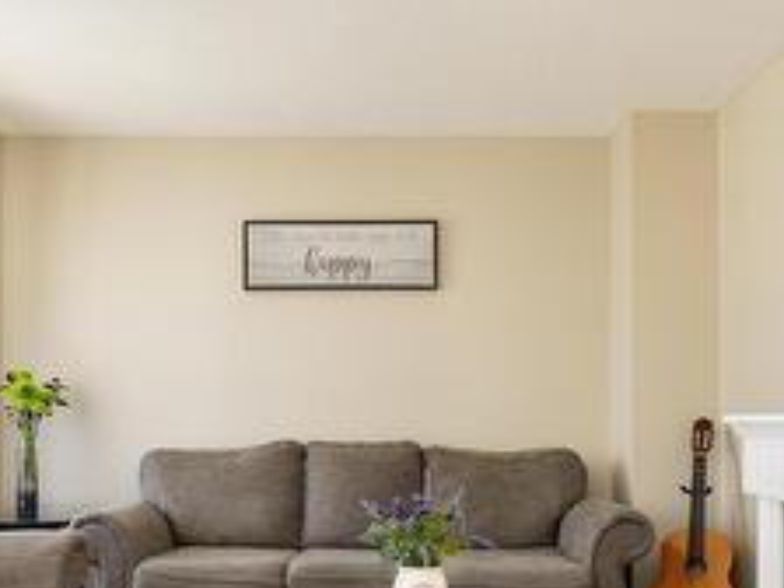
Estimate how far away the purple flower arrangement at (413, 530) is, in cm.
192.7
